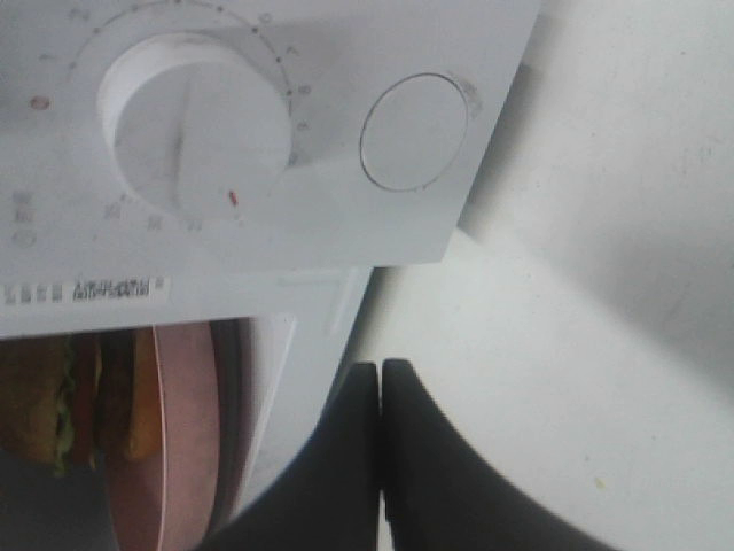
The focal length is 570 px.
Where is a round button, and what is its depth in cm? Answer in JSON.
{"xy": [414, 133], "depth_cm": 15.8}
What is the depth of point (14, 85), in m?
0.108
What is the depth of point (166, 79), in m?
0.106
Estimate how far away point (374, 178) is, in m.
0.160
